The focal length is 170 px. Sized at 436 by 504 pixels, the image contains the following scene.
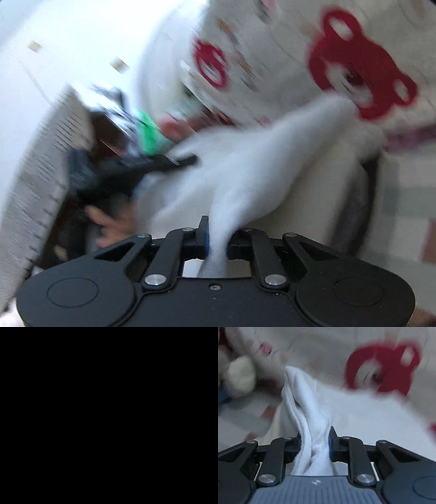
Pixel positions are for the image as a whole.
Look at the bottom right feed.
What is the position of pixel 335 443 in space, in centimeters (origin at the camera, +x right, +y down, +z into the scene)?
(0.6, 1.8, 11.1)

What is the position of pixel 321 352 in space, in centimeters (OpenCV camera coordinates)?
(-1.5, -17.7, 45.7)

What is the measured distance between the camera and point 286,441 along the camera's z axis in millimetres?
101

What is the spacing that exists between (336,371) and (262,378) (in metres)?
0.240

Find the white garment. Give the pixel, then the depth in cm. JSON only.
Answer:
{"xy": [306, 409], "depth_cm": 13.4}

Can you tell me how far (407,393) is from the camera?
0.469 metres

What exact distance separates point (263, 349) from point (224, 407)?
235 mm

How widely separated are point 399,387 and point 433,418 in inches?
7.42

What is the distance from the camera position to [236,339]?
43.8 centimetres

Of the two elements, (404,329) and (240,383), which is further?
(240,383)

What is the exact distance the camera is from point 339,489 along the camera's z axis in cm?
6.2

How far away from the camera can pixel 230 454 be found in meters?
0.081

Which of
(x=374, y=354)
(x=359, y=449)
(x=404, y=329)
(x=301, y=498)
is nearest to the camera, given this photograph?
(x=301, y=498)

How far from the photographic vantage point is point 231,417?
472 mm

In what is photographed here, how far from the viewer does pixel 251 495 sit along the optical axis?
56 mm

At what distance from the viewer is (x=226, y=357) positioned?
0.425 m

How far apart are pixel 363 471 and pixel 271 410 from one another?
1.630 feet
